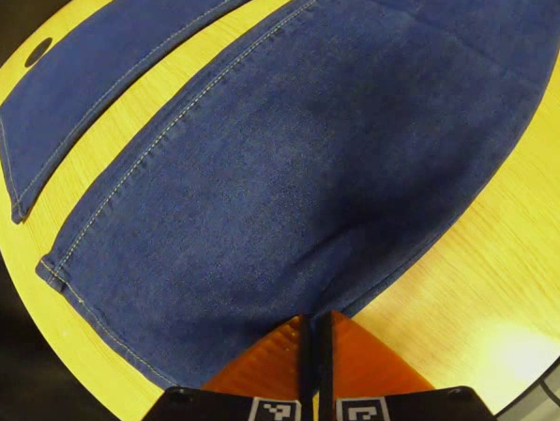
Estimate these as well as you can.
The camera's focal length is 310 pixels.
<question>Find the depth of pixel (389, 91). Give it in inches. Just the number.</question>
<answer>5.2</answer>
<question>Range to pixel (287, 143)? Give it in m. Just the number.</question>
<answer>0.137</answer>
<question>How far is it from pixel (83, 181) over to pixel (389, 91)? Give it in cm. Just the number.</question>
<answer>19.1</answer>
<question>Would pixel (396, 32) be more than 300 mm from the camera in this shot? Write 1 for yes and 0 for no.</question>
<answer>0</answer>
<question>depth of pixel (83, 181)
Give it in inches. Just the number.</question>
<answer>6.5</answer>
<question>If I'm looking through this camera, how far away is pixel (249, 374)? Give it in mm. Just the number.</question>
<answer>87</answer>
